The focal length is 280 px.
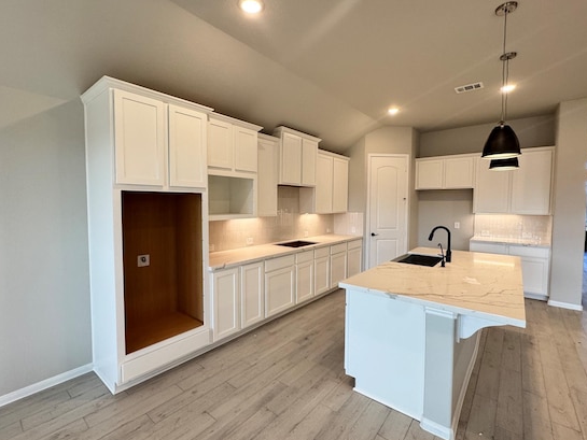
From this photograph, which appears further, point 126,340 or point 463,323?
point 126,340

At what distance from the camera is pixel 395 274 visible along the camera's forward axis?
2316mm

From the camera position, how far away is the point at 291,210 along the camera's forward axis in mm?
4642

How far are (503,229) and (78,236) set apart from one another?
5.90 m

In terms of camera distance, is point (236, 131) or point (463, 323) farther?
point (236, 131)

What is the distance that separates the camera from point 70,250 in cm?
236

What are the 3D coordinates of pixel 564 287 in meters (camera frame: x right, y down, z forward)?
(3.76, 0.94, 3.98)

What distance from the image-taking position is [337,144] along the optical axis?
5090 mm

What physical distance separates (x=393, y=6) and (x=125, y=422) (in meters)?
3.49

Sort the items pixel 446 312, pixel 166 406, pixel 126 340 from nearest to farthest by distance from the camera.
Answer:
pixel 446 312
pixel 166 406
pixel 126 340

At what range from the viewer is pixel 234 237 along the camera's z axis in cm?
374

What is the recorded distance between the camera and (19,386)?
7.13 ft

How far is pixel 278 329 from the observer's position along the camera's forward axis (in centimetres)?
335

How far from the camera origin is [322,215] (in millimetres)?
5333

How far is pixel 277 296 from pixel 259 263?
551mm

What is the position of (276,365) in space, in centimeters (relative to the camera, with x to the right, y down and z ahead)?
(-16, 134, 264)

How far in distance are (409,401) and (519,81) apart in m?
3.58

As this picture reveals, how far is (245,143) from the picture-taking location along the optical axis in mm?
3194

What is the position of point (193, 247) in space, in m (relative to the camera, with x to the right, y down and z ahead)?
(-1.01, 0.28, 2.84)

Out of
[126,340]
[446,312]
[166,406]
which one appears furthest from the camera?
[126,340]

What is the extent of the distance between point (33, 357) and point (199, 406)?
139cm

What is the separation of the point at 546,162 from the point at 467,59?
258cm

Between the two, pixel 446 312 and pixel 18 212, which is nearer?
pixel 446 312
